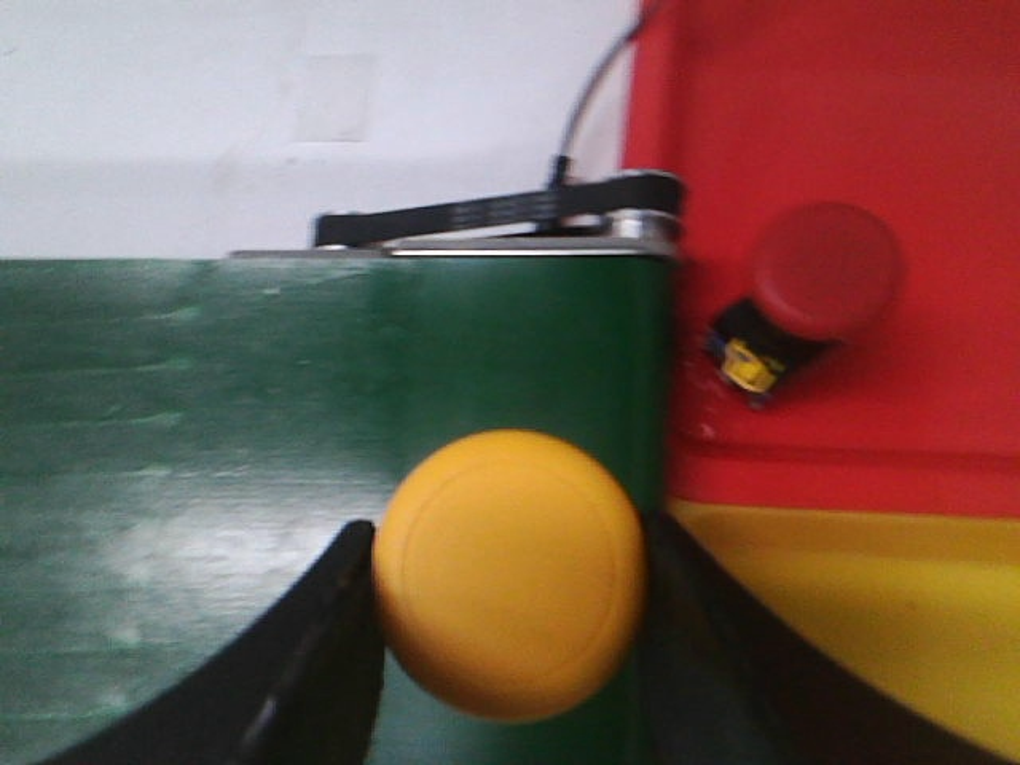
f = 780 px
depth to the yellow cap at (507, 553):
10.0 centimeters
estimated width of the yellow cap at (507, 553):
3.5 centimeters
